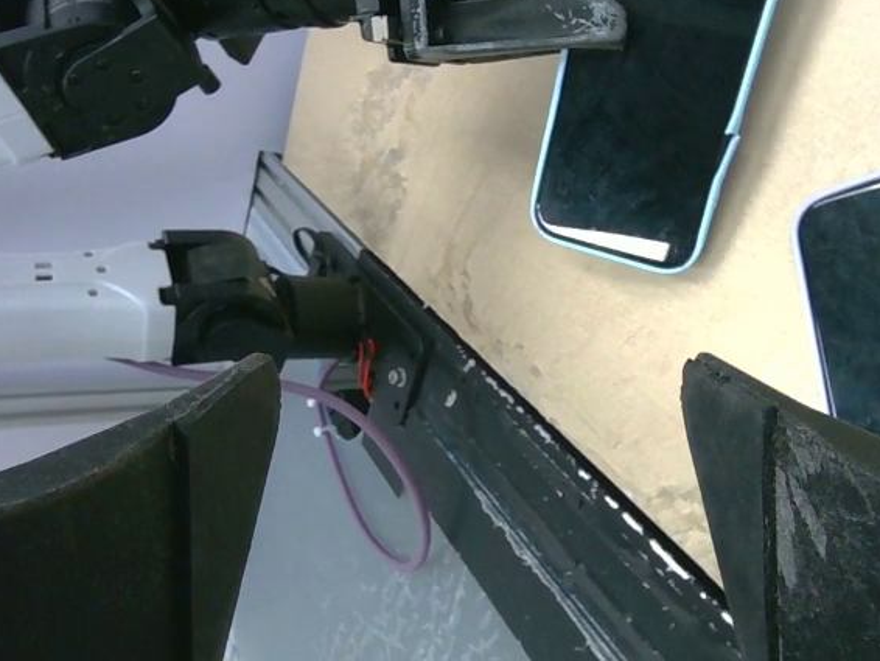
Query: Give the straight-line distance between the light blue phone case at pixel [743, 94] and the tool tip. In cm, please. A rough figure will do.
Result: The fingertips are 17 centimeters from the light blue phone case at pixel [743, 94].
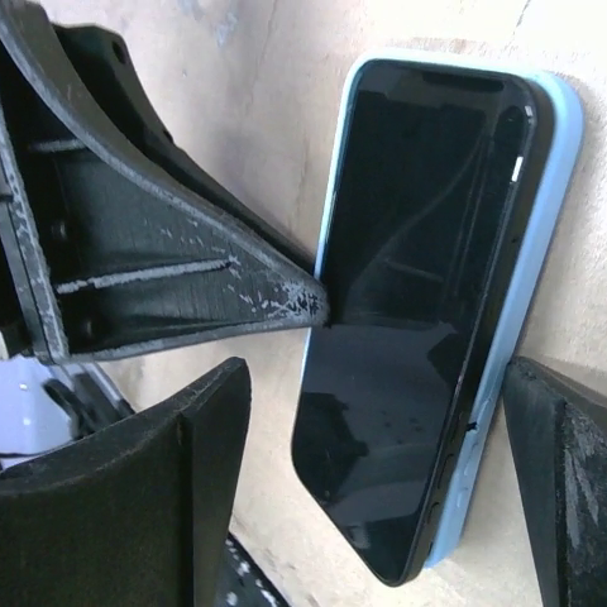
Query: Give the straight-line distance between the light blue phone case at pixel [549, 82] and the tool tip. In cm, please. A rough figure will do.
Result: The fingertips are 8 centimeters from the light blue phone case at pixel [549, 82].
